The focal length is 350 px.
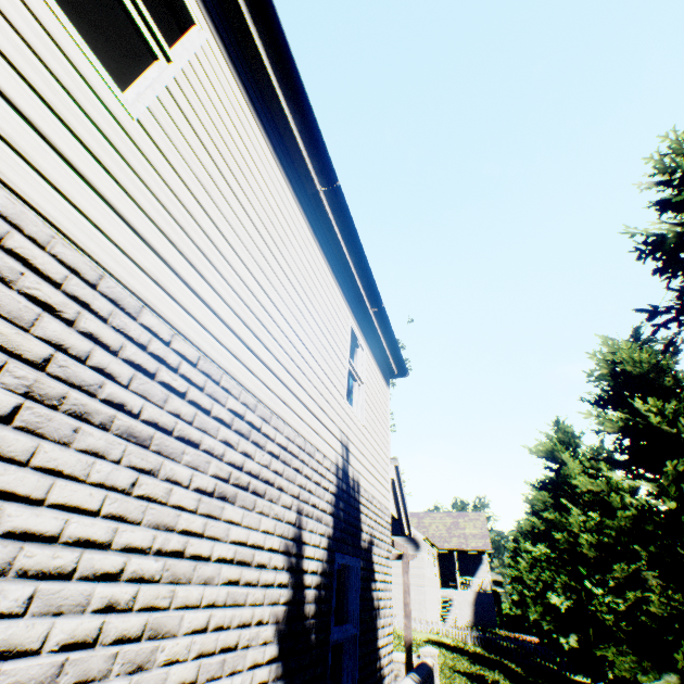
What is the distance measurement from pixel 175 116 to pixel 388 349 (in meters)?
6.24

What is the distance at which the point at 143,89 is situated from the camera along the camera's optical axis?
227 cm

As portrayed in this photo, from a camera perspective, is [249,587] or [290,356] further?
[290,356]

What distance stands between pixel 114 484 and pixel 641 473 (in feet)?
38.3

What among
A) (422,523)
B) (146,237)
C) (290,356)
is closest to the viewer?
(146,237)

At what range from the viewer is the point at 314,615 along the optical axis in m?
3.38

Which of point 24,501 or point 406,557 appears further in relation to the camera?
point 406,557

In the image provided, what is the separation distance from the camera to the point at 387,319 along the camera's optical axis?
23.5 feet

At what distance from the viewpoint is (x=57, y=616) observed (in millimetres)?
1387

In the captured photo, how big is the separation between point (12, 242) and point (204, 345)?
45.6 inches

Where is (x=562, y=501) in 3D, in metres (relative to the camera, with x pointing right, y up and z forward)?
(10.59, -7.63, 16.59)

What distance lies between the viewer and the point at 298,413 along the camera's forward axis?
3653 millimetres

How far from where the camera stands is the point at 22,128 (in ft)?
4.97

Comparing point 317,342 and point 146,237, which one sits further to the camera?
point 317,342

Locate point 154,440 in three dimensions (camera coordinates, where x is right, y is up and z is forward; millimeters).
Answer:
(-1038, -545, 1932)

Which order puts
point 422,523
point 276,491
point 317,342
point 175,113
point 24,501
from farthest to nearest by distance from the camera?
point 422,523
point 317,342
point 276,491
point 175,113
point 24,501

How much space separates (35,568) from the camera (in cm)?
134

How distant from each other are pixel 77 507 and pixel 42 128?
67.3 inches

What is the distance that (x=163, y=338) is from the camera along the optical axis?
209 cm

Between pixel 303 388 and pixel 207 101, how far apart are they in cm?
277

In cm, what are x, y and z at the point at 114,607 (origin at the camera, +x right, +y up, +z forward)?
(-104, -122, 160)

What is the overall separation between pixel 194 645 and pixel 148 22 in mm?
3929

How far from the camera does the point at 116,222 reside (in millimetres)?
1896
